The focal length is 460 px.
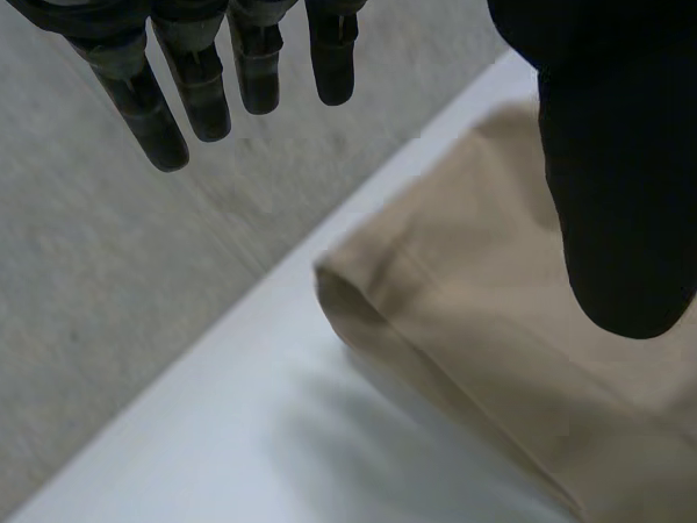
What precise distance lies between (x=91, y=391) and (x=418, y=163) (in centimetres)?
50.2

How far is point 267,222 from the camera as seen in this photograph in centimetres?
61.3

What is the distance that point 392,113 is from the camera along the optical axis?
2.345ft

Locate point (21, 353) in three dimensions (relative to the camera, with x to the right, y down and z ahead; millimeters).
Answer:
(-347, 98, 476)

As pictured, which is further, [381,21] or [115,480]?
[381,21]

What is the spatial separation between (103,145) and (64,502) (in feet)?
1.238

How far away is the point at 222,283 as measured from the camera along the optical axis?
58.3cm

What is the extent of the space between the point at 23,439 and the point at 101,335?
0.130 metres

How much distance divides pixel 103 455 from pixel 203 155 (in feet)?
1.180

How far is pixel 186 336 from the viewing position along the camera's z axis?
21.97 inches

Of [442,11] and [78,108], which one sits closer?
[78,108]

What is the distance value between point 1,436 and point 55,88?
37.5cm

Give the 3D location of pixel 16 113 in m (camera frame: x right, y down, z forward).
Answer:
(-0.349, -0.156, 0.479)

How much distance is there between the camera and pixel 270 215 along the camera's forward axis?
2.017 feet

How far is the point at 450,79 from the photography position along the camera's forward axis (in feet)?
2.538

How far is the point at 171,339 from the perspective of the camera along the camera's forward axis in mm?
550

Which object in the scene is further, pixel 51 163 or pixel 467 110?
pixel 467 110

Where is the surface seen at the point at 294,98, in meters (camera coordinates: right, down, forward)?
(-0.075, -0.225, 0.634)

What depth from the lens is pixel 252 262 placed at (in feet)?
1.975

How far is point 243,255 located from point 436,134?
34.3cm

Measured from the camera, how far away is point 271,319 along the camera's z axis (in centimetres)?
51.0
